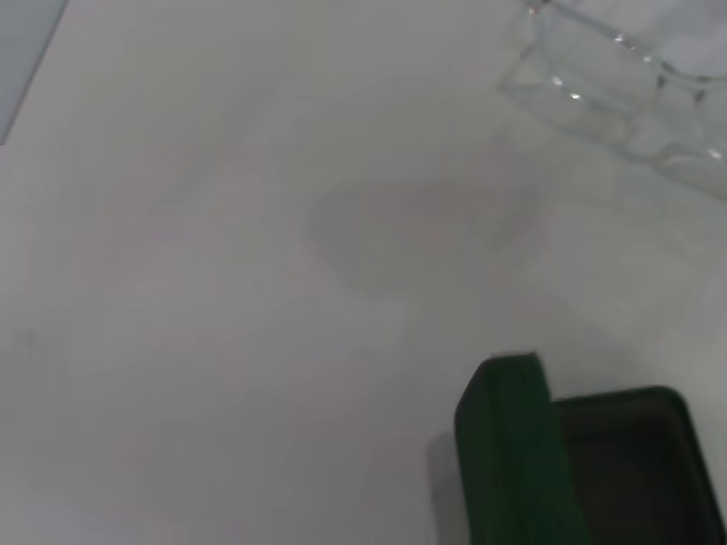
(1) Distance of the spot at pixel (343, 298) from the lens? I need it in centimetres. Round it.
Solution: 31 centimetres.
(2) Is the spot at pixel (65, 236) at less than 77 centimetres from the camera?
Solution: Yes.
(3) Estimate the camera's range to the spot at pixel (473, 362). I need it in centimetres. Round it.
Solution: 28 centimetres.
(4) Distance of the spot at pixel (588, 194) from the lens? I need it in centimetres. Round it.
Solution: 30 centimetres.
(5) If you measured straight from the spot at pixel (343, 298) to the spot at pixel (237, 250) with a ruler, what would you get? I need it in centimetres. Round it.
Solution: 6 centimetres.
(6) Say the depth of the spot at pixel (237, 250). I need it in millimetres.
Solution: 331 millimetres.
